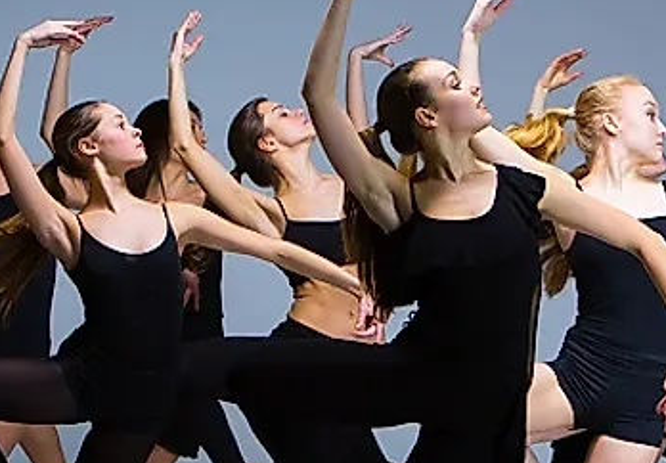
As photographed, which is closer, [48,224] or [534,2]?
[48,224]

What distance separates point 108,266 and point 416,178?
4.73 ft

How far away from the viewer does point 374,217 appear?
13.2m

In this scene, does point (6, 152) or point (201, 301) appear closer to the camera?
point (6, 152)

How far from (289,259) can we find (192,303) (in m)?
2.23

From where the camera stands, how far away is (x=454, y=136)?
13.1m

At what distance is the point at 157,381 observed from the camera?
1467 cm

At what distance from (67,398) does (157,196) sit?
1884mm

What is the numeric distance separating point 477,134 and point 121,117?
160cm

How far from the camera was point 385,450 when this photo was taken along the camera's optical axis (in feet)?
68.5

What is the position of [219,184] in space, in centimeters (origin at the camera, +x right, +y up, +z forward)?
(-32, 13, 1575)

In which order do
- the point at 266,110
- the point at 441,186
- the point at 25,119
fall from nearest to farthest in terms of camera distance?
1. the point at 441,186
2. the point at 266,110
3. the point at 25,119

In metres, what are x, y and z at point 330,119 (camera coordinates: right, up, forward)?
(-0.01, 0.25, 12.64)

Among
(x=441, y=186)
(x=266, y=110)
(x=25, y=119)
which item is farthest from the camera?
(x=25, y=119)

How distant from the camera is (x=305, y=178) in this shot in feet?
54.4

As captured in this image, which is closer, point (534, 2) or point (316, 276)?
point (316, 276)

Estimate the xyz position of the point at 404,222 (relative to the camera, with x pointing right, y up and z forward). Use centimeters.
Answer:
(17, 2, 1319)

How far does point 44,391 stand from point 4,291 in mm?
526

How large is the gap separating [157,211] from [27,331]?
194 cm

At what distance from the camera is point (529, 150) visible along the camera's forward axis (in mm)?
14997

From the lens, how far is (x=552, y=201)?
13371 millimetres

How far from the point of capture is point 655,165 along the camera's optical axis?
1469 cm

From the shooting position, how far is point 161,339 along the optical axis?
14667 millimetres
